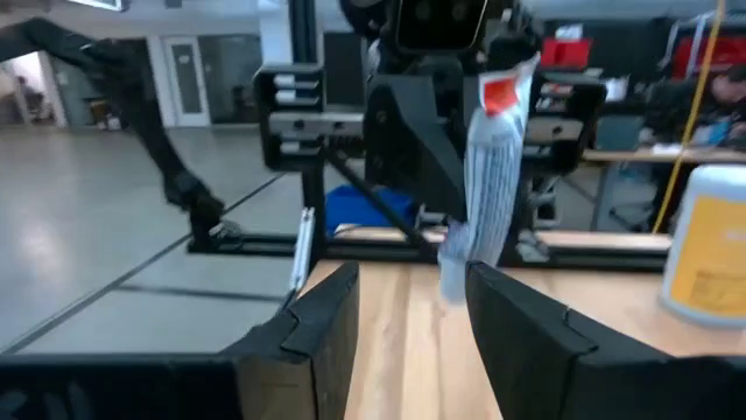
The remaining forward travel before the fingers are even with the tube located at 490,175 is 2.7 centimetres.
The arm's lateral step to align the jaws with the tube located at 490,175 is 2.8 centimetres to the right.
